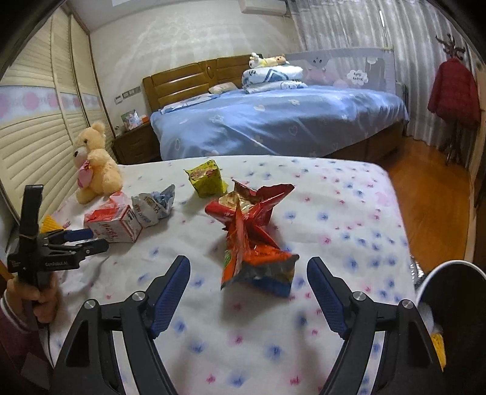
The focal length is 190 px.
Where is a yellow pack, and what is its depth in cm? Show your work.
Pixel: (206, 179)
Edges: (193, 187), (220, 174)
Span in the image = √((220 − 193)² + (187 − 174)²) = 30 px
True span ≈ 4.2 cm
Depth = focal length × true span / span in the image = 190 × 4.2 / 30 = 26.6 cm
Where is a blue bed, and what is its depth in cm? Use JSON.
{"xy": [279, 121], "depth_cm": 53.5}
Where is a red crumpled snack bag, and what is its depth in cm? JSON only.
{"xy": [255, 237], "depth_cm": 16.3}
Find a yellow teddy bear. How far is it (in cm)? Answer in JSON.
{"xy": [94, 164], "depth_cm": 33.8}
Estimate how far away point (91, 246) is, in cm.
17.5
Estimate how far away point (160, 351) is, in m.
0.110
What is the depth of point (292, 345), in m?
0.105
